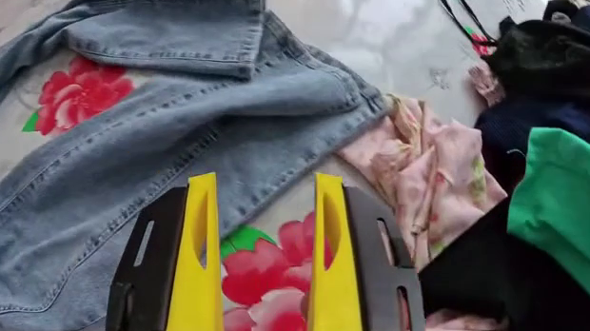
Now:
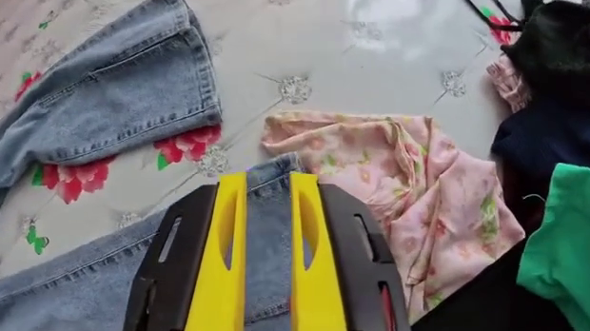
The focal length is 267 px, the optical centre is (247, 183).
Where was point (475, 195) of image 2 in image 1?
[466, 154]
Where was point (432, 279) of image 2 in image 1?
[435, 225]
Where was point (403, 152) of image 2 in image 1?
[404, 119]
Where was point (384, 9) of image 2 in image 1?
[384, 14]
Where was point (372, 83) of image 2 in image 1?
[374, 68]
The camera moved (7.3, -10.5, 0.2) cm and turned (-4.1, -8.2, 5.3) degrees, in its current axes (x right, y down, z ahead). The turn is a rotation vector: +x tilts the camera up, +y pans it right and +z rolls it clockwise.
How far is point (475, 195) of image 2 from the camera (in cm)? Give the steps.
Match in image 1: (466, 154)
Lens distortion: too large to triangulate
Depth by eye ≈ 24.6 cm
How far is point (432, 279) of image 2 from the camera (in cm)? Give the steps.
Match in image 1: (435, 225)
Lens distortion: too large to triangulate
Depth by eye ≈ 26.4 cm
